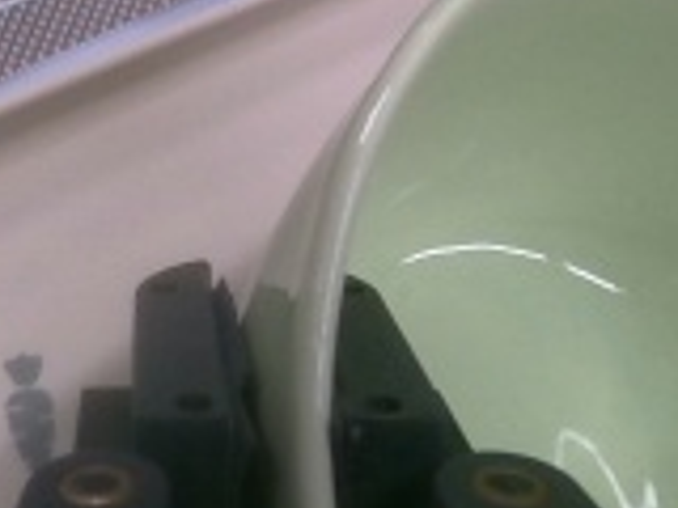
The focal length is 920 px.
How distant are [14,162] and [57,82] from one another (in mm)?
16

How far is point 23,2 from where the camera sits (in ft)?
0.547

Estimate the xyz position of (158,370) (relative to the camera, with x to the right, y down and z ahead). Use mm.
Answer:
(-17, 11, 82)

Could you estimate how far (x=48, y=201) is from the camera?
6.22 inches

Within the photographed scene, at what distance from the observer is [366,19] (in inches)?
8.30

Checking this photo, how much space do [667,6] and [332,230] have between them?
5.2cm

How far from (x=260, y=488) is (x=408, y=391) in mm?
16

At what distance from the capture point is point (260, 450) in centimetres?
8.2

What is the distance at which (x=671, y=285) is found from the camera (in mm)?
154

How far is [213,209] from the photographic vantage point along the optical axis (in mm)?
178

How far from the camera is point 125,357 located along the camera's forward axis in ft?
0.527

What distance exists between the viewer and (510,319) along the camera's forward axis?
164 millimetres

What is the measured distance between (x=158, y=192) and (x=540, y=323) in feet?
0.234

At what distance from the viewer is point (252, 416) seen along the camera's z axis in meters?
0.084

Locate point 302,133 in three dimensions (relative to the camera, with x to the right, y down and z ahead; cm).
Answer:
(-0.8, -2.5, 19.4)

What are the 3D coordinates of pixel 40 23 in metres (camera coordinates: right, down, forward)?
(-0.056, -0.044, 0.168)

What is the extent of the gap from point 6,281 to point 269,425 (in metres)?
0.086
